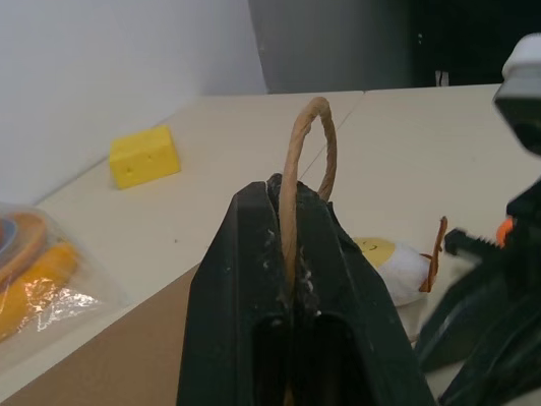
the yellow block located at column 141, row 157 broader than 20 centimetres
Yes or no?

no

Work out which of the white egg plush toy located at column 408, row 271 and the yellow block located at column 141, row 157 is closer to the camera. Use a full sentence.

Comparing the white egg plush toy located at column 408, row 271 with the yellow block located at column 141, row 157, the nearer to the camera is the white egg plush toy.

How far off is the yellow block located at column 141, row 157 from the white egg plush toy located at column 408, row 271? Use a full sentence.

The direct distance between the white egg plush toy located at column 408, row 271 and the yellow block located at column 141, row 157 works out to 41.8 centimetres.

